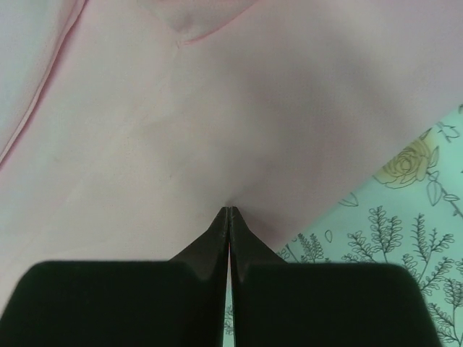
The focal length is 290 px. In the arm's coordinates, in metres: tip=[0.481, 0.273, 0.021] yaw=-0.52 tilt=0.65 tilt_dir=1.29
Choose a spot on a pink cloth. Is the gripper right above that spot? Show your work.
Pink cloth: at (176, 113)
Spot straight below the gripper: (230, 210)
Error right in the image: about -0.028 m
Error up in the image: about 0.051 m
Image right, in the arm's axes = (cos(yaw), sin(yaw)) = (cos(-0.52), sin(-0.52)) = (0.868, -0.497)
Image up, in the arm's axes = (-sin(yaw), cos(yaw)) = (0.497, 0.868)
Move = error right * image right + error up * image up = -0.028 * (0.868, -0.497) + 0.051 * (0.497, 0.868) = (0.001, 0.058) m
Goal = tip + move = (0.481, 0.273) + (0.001, 0.058) = (0.482, 0.331) m
Distance to move = sqrt(0.001^2 + 0.058^2) = 0.058 m
Lined up (within 0.02 m)? 0.058 >= 0.02, so no
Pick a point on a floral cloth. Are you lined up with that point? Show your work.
Floral cloth: at (402, 218)
Spot straight below the gripper: (230, 210)
Error right in the image: about 0.085 m
Error up in the image: about 0.002 m
Image right, in the arm's axes = (cos(yaw), sin(yaw)) = (cos(-0.52), sin(-0.52)) = (0.868, -0.497)
Image up, in the arm's axes = (-sin(yaw), cos(yaw)) = (0.497, 0.868)
Move = error right * image right + error up * image up = 0.085 * (0.868, -0.497) + 0.002 * (0.497, 0.868) = (0.075, -0.041) m
Goal = tip + move = (0.481, 0.273) + (0.075, -0.041) = (0.556, 0.232) m
Distance to move = sqrt(0.075^2 + (-0.041)^2) = 0.085 m
Lined up (within 0.02 m)? 0.085 >= 0.02, so no
